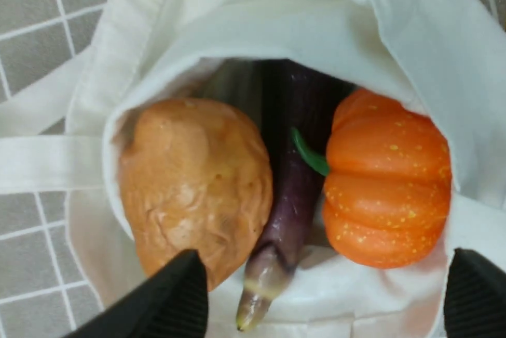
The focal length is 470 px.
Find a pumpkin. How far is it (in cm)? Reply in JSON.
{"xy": [387, 183], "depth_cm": 17.1}
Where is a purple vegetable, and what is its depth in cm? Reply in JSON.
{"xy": [304, 95], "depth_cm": 21.8}
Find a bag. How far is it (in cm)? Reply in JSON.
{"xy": [396, 31], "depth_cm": 16.0}
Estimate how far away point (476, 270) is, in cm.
10.1
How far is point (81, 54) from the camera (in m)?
0.26
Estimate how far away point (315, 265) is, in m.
0.23
